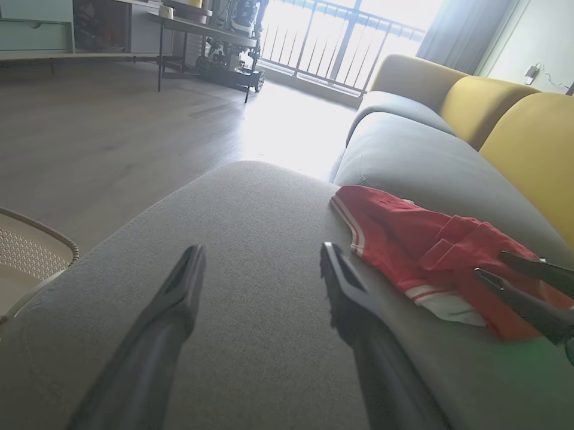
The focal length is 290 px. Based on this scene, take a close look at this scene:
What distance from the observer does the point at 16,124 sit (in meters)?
1.105

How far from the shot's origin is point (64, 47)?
1.537 meters

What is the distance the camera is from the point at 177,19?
78.15 inches

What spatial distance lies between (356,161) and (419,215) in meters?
0.506

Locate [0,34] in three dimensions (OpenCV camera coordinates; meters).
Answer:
(-1.380, -0.873, 1.206)

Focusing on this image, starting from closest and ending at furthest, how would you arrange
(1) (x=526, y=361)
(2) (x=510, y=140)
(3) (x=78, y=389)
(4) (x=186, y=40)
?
1. (3) (x=78, y=389)
2. (1) (x=526, y=361)
3. (2) (x=510, y=140)
4. (4) (x=186, y=40)

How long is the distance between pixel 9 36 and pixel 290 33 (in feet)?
9.055

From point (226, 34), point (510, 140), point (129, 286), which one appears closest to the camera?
point (129, 286)

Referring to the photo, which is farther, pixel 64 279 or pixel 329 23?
pixel 329 23

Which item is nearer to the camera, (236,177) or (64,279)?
(64,279)

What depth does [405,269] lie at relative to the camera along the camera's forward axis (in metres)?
0.340

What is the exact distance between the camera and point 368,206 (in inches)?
16.35

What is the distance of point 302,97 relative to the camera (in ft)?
9.808

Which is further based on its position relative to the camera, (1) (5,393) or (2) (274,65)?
(2) (274,65)

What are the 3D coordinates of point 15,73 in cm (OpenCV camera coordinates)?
(-163.9, -85.9, 155.5)

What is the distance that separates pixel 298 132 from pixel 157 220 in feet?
5.875

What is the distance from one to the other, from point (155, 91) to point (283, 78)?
1868 millimetres

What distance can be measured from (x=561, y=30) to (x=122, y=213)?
8.320 feet

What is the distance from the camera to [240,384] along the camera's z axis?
21.3 cm

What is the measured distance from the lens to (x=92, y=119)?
133.5cm

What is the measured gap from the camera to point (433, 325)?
0.300m

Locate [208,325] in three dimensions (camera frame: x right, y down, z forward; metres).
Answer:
(-0.065, 0.091, 0.239)

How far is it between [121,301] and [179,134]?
1.391 meters
